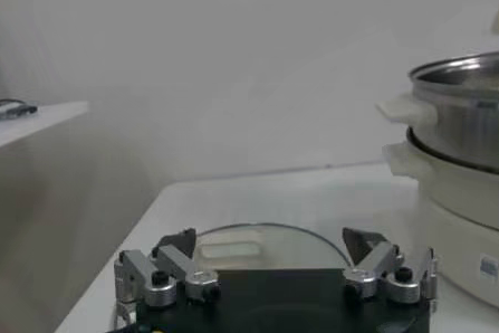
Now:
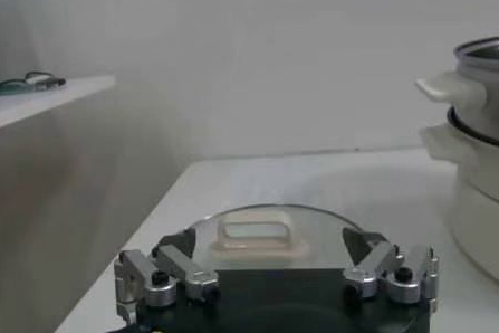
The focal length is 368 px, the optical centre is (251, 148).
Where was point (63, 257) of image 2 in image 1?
[35, 287]
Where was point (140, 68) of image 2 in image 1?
[112, 93]
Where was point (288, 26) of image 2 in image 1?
[257, 50]
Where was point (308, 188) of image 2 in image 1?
[282, 206]
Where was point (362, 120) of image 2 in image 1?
[331, 138]
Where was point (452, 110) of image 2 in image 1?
[410, 129]
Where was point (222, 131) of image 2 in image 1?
[197, 152]
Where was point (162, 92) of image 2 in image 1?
[135, 116]
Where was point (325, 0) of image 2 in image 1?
[291, 25]
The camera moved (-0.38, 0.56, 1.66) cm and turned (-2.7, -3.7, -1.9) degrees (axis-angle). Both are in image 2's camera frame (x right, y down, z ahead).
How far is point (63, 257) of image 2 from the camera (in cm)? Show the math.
Same point in image 1: (35, 287)
Lens distortion: small
Corrected for the turn = (35, 287) rotated by (2.7, 3.7, 1.9) degrees = (65, 257)
Parallax in x = 65 - 63 = 2 px, too small to triangulate
Depth by eye ≈ 94.5 cm
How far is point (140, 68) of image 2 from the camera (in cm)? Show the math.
Same point in image 1: (112, 93)
Lens distortion: small
Corrected for the turn = (112, 93) rotated by (2.7, 3.7, 1.9) degrees = (140, 72)
Parallax in y = 72 - 68 = 4 px, too small to triangulate
Depth by eye ≈ 74.7 cm
